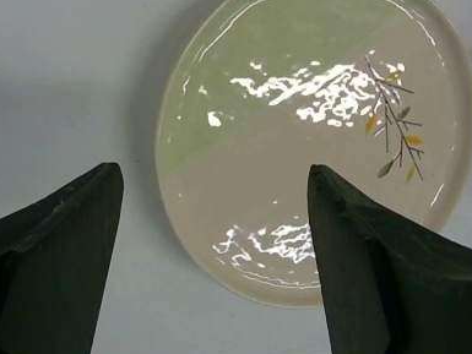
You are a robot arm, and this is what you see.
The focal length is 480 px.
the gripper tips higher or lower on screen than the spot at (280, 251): Higher.
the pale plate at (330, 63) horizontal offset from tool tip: Right: 2.5 inches.
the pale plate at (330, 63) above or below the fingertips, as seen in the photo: Above.
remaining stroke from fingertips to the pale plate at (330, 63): 4.8 inches.
